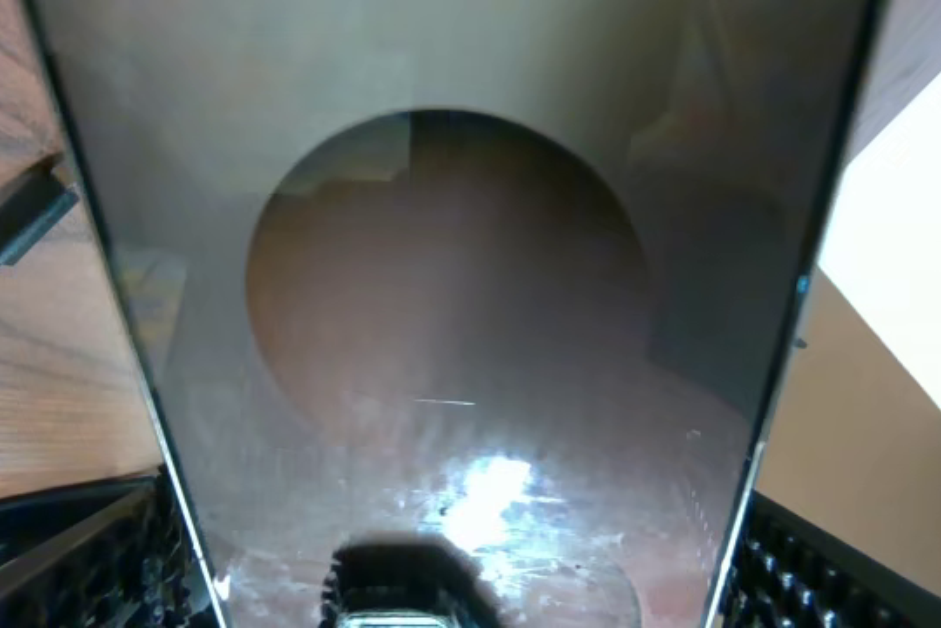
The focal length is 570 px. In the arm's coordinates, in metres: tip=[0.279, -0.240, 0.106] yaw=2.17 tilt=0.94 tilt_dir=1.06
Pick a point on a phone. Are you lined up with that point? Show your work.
Phone: at (457, 208)
Going straight down, the gripper lands at: (190, 26)
Offset right in the image ≈ 0.015 m
Offset up in the image ≈ 0.050 m (as if seen from straight overhead; perspective puts the point's pixel below the landing spot)
Image right, in the arm's axes = (cos(yaw), sin(yaw)) = (cos(2.17), sin(2.17)) = (-0.564, 0.826)
Image up, in the arm's axes = (-sin(yaw), cos(yaw)) = (-0.826, -0.564)
Move = offset right * image right + offset up * image up = 0.015 * (-0.564, 0.826) + 0.050 * (-0.826, -0.564) = (-0.050, -0.016) m
Goal = tip + move = (0.279, -0.240) + (-0.050, -0.016) = (0.229, -0.256) m
Distance to move = sqrt((-0.050)^2 + (-0.016)^2) = 0.052 m
Lined up (within 0.02 m)? 0.052 >= 0.02, so no
